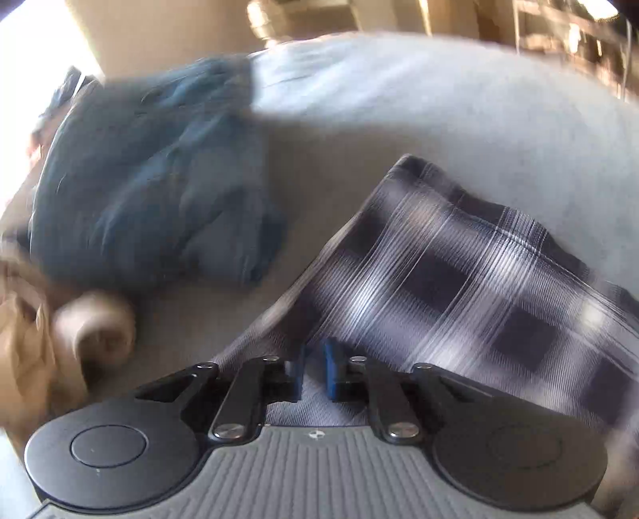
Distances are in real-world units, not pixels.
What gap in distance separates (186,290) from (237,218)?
6.6cm

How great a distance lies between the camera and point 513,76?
0.699ft

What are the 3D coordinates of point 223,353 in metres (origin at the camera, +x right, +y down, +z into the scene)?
(-0.052, 0.046, 0.159)

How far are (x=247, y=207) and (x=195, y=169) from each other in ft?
0.14

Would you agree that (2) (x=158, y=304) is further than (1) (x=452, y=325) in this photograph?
Yes

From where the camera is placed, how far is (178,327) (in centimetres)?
18.0

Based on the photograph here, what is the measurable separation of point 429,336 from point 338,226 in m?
0.09

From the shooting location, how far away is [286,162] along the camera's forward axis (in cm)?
23.2

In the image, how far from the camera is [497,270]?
13.1 centimetres

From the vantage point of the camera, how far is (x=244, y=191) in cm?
17.2

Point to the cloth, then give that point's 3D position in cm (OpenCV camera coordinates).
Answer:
(459,280), at (7.2, 0.4, 13.6)

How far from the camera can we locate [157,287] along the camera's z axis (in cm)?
20.0

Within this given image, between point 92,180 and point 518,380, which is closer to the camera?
point 518,380

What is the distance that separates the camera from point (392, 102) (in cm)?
23.6

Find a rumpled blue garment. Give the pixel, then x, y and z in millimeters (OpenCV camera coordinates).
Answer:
(152, 188), at (-103, -53, 162)

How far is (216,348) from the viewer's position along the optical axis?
0.16 m

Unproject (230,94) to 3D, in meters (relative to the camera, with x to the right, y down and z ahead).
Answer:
(-0.061, -0.128, 0.179)

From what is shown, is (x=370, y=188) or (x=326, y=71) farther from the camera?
(x=326, y=71)

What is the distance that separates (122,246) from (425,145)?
0.22 meters
